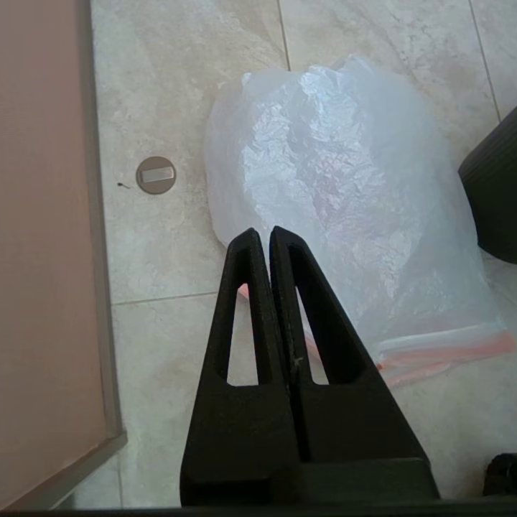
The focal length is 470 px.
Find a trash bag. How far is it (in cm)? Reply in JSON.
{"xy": [330, 166], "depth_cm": 53.9}
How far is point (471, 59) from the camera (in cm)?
75.8
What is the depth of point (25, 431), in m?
0.383
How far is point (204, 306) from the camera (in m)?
0.658
